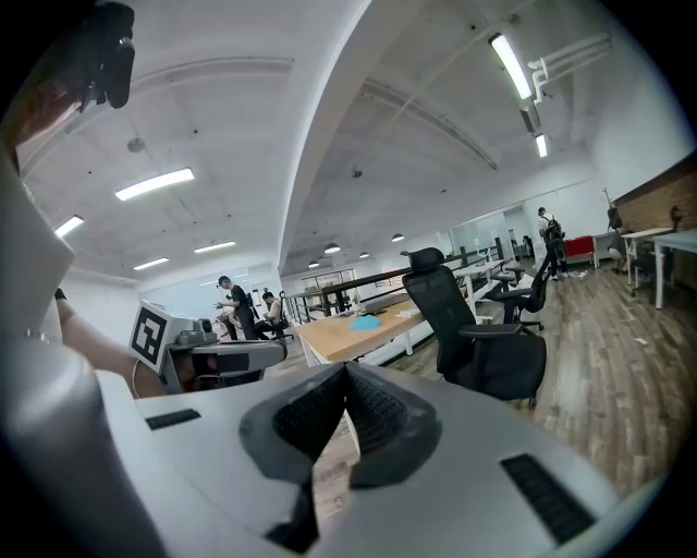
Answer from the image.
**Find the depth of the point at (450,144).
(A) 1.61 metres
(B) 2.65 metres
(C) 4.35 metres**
B

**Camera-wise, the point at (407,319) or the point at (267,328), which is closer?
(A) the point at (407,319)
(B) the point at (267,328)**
A

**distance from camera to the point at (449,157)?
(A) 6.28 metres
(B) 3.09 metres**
B

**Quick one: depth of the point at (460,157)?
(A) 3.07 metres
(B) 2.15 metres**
A

